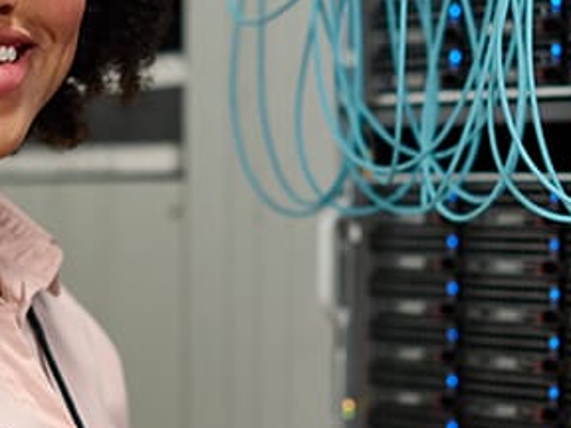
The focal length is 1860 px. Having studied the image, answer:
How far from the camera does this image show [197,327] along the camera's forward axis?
7.68ft

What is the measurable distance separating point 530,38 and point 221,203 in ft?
1.95

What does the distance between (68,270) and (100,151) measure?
0.18m

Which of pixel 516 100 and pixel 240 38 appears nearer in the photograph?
pixel 516 100

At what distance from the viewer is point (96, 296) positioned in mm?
2556

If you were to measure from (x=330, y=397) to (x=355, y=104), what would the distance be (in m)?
0.34

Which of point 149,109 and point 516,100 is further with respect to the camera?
point 149,109

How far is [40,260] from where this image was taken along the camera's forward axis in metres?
1.55

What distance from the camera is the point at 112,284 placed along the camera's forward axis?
2.51 metres

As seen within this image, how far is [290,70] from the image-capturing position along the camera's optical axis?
7.17ft

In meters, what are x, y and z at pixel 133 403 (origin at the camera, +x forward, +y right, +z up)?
(2.46, -0.20, -0.25)

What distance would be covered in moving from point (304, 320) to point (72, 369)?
613mm

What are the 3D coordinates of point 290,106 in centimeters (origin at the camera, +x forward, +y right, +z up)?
(218, 1, 13)

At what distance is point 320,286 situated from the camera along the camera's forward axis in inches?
83.3

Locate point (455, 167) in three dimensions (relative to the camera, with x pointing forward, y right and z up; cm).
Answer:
(190, 17, 5)

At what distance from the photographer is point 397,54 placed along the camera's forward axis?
196cm

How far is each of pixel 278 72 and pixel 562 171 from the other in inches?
16.2

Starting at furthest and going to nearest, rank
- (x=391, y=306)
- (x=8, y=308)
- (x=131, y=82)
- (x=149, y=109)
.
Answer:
(x=149, y=109)
(x=391, y=306)
(x=131, y=82)
(x=8, y=308)

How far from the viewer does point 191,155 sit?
235 centimetres

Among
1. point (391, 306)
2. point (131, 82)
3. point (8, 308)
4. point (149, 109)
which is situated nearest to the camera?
point (8, 308)

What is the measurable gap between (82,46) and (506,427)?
1.99 ft

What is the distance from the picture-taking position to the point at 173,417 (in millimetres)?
2399
